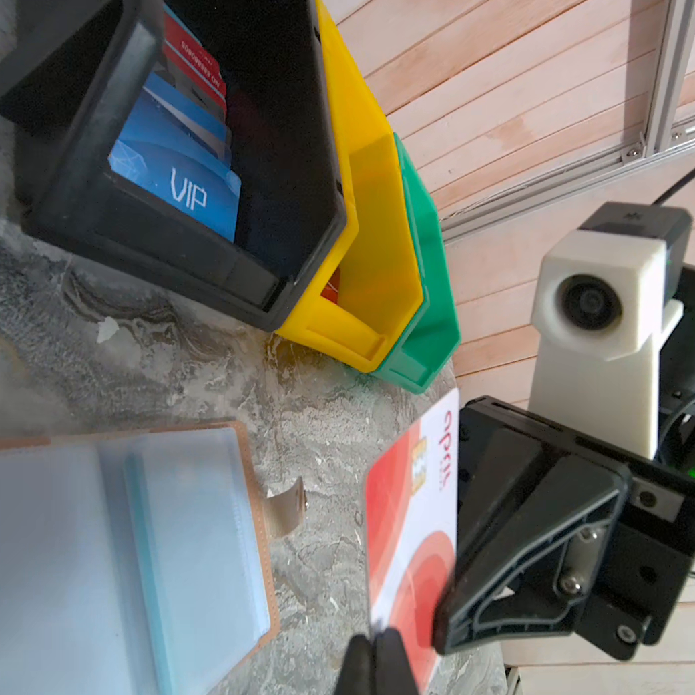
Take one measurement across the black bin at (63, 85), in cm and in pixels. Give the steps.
Physical size: about 13.4 cm
Opposite edges: (15, 159), (336, 159)
Apparent size = 336 - 15 = 321 px
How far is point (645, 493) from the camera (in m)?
0.170
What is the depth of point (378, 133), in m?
0.355
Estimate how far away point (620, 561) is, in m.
0.174
